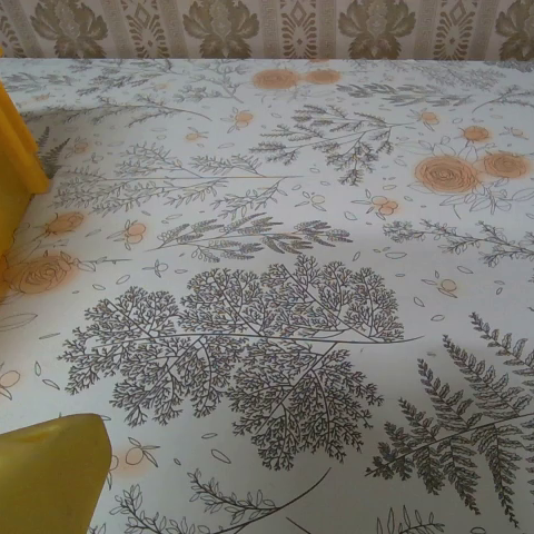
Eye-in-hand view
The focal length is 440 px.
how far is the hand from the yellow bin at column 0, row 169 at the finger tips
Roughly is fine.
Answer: roughly 24 cm
